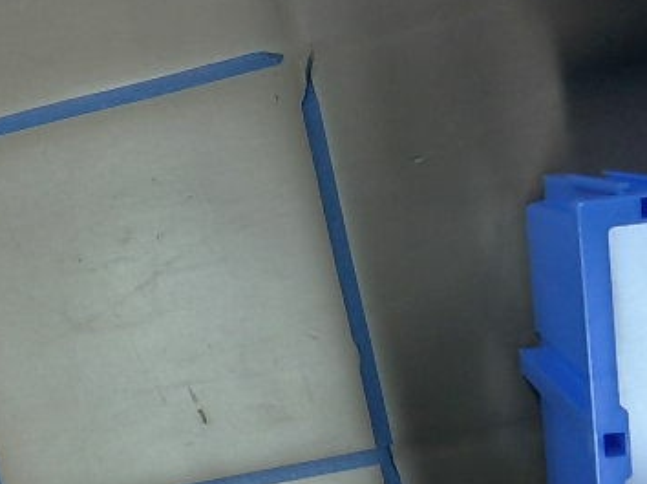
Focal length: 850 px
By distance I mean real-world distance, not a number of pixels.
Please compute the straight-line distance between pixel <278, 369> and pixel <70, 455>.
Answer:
I'd say 138 mm.
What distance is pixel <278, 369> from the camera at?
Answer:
Estimated at 490 mm.
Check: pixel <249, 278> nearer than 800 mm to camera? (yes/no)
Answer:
Yes
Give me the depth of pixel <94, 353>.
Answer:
Roughly 489 mm from the viewpoint.
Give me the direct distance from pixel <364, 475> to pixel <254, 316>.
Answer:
Approximately 114 mm.
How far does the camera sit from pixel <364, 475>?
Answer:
Pixel <364, 475> sits about 499 mm away.
